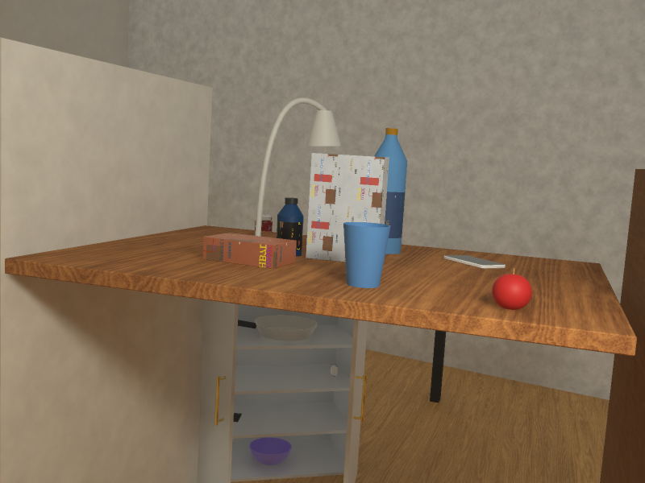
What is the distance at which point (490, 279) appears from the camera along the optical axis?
1.450 metres

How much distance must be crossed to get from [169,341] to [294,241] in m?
0.689

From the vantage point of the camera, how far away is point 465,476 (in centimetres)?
266.7

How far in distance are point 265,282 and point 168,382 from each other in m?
0.891

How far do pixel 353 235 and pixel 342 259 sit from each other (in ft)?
1.036

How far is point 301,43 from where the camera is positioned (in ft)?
14.454

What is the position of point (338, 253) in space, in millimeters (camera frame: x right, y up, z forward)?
(35, -26, 1574)

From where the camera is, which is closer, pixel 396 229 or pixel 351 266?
pixel 351 266

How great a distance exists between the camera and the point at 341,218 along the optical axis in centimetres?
156.4

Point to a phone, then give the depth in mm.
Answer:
(474, 262), 1637 mm

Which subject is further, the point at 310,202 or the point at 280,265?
the point at 310,202

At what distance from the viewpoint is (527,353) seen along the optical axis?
3.846 metres

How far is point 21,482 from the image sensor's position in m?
1.467

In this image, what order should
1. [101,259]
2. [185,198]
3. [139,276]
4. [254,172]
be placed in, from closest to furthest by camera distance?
[139,276]
[101,259]
[185,198]
[254,172]

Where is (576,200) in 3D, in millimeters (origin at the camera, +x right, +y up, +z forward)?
(1322, 216, 3657)

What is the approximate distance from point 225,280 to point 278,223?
371 mm

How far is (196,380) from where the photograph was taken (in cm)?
218.9

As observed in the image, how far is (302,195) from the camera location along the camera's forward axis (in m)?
4.489

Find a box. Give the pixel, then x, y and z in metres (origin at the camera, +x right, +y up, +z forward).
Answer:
(249, 249), at (-0.150, -0.017, 1.444)
